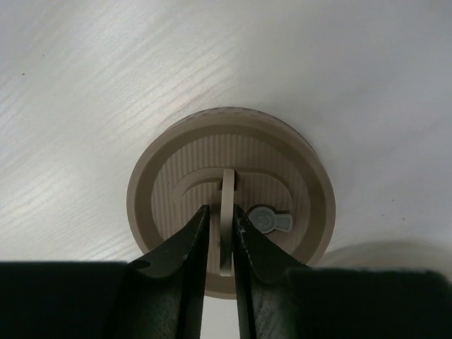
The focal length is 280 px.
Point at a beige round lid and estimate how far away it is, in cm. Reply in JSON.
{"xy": [176, 178], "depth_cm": 15.0}
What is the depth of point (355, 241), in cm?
16.5
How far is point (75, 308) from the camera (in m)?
0.031
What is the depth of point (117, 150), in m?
0.159
